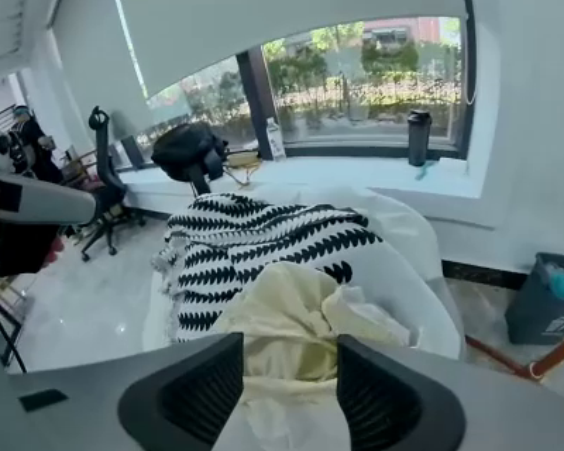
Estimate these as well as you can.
Is the point at (357, 124) less than 140 cm out from the lens?
(a) No (b) Yes
b
Camera-wise, the point at (348, 237) or the point at (429, 319), which is closer?
(a) the point at (348, 237) (b) the point at (429, 319)
b
Estimate depth: the point at (203, 265).
(a) 53 cm (b) 24 cm
a
What's the depth to the point at (268, 199)?
(a) 68 cm (b) 44 cm
a
The point at (437, 199) is how far from the camera?
(a) 59 cm (b) 114 cm (c) 16 cm (d) 30 cm
a
Guess how far the point at (209, 224) is from the lens.
(a) 30 cm (b) 61 cm
b
How long would a straight line from the point at (209, 224) to the point at (268, 199) be?
(a) 20 cm (b) 40 cm (c) 28 cm
a
